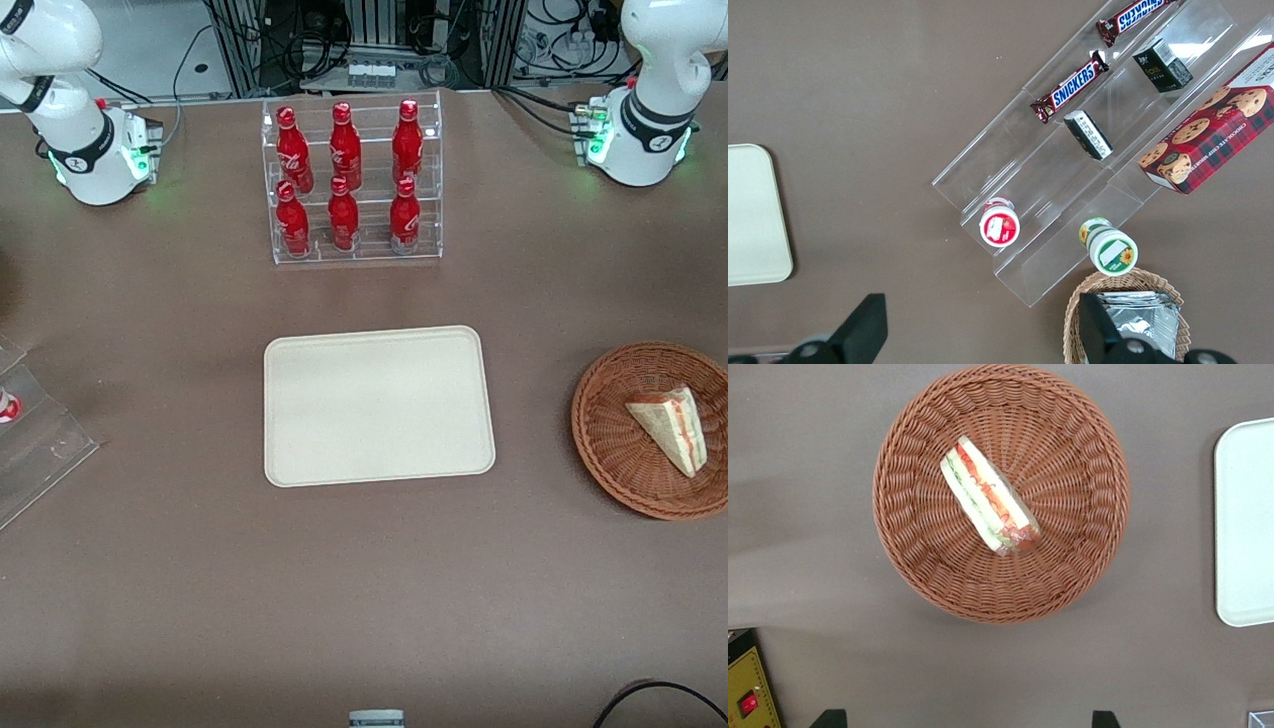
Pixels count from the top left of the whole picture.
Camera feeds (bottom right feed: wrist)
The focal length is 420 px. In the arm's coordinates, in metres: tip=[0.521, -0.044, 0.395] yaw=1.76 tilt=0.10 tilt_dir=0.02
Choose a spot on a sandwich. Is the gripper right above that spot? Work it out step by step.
Sandwich: at (990, 499)
Spot straight below the gripper: (997, 545)
Error right in the image ≈ -0.005 m
Error up in the image ≈ 0.066 m
Image right, in the arm's axes = (cos(yaw), sin(yaw)) = (cos(1.76), sin(1.76)) = (-0.188, 0.982)
Image up, in the arm's axes = (-sin(yaw), cos(yaw)) = (-0.982, -0.188)
Move = error right × image right + error up × image up = -0.005 × (-0.188, 0.982) + 0.066 × (-0.982, -0.188) = (-0.064, -0.017) m
Goal = tip + move = (0.521, -0.044) + (-0.064, -0.017) = (0.457, -0.061) m
Distance to move = √((-0.064)² + (-0.017)²) = 0.066 m
Lined up (within 0.02 m)? 0.066 ≥ 0.02, so no
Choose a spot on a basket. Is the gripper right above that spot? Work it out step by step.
Basket: at (904, 536)
Spot straight below the gripper: (997, 545)
Error right in the image ≈ -0.112 m
Error up in the image ≈ 0.019 m
Image right, in the arm's axes = (cos(yaw), sin(yaw)) = (cos(1.76), sin(1.76)) = (-0.188, 0.982)
Image up, in the arm's axes = (-sin(yaw), cos(yaw)) = (-0.982, -0.188)
Move = error right × image right + error up × image up = -0.112 × (-0.188, 0.982) + 0.019 × (-0.982, -0.188) = (0.002, -0.114) m
Goal = tip + move = (0.521, -0.044) + (0.002, -0.114) = (0.523, -0.158) m
Distance to move = √(0.002² + (-0.114)²) = 0.114 m
Lined up (within 0.02 m)? 0.114 ≥ 0.02, so no
